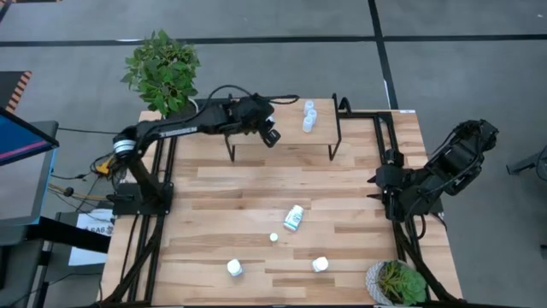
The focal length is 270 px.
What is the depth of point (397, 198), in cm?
66.2
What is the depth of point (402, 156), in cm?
70.3
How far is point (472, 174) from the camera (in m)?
0.53
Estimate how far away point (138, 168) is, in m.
0.78
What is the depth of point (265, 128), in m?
0.87
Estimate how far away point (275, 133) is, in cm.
84.0
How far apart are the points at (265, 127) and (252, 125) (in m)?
0.07
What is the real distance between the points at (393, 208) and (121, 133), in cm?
70.3
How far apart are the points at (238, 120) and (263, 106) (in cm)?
7.9
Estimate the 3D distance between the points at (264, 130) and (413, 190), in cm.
46.5
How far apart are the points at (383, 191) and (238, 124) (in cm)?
39.8
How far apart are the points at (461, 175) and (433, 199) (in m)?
0.08
